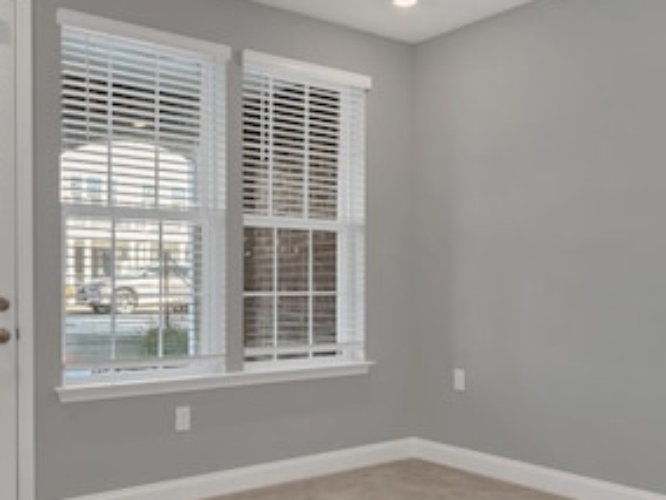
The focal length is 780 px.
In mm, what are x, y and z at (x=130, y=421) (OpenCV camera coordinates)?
(-984, 831, 3694)

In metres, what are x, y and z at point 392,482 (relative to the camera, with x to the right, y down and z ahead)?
(0.33, 1.29, 4.25)

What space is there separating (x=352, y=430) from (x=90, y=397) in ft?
5.48

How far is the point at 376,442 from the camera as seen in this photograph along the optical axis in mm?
4707

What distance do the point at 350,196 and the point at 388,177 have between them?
30 centimetres

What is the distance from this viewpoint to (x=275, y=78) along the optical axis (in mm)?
4381

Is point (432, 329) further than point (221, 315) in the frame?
Yes

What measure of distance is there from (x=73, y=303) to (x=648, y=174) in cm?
277

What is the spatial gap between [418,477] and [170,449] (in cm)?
143

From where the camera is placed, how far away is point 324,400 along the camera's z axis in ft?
14.7

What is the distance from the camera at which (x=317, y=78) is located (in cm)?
454

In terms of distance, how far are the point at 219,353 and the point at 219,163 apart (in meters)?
1.00

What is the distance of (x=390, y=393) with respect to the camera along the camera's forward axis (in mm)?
4805

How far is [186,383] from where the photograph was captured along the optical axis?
3.87m

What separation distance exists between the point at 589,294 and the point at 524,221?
0.57 m

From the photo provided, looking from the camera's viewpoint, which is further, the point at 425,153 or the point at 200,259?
the point at 425,153

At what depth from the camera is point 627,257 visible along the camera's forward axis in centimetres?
382

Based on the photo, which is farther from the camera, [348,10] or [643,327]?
[348,10]

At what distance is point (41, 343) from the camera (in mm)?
3422

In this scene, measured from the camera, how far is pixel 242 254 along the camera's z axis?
164 inches

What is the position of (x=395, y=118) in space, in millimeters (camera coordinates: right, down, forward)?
(383, -815, 4921)
